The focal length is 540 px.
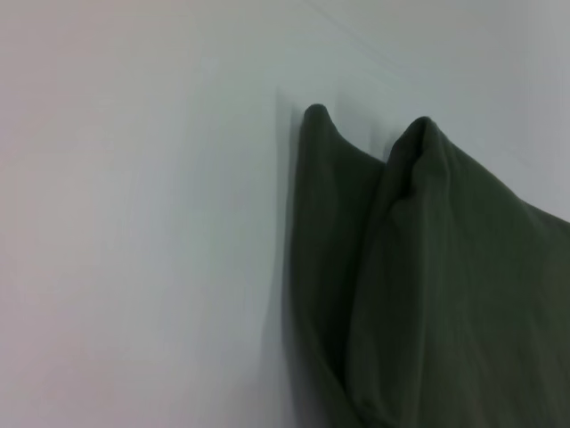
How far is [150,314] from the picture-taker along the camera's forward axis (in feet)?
0.61

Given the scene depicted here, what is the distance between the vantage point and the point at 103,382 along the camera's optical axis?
0.17 meters

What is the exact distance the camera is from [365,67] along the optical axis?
1.102ft

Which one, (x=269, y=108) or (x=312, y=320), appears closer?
(x=312, y=320)

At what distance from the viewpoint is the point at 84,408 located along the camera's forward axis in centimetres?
16.1

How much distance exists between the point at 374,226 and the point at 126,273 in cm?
12.2

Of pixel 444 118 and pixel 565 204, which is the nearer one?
pixel 444 118

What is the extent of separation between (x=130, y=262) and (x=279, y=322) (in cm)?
6.5

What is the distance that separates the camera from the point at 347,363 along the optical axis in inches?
8.86

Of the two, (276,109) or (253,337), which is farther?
(276,109)

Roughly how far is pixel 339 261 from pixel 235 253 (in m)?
0.05

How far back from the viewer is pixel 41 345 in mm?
160

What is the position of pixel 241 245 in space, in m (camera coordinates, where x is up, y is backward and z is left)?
(-0.012, -0.221, 0.015)

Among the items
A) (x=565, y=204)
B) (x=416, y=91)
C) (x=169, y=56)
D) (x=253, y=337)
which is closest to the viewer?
(x=253, y=337)

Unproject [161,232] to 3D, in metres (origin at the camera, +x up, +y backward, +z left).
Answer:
(-0.005, -0.200, 0.043)

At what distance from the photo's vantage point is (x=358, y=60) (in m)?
0.33

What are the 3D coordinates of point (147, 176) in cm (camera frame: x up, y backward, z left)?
(1.6, -20.6, 5.0)

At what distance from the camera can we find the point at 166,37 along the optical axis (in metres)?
0.24

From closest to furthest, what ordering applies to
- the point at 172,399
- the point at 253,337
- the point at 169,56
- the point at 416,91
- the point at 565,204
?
the point at 172,399
the point at 253,337
the point at 169,56
the point at 416,91
the point at 565,204

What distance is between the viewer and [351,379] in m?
0.22

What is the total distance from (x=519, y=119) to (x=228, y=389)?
14.56 inches

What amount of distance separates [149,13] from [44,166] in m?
0.10

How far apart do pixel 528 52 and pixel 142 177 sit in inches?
18.56
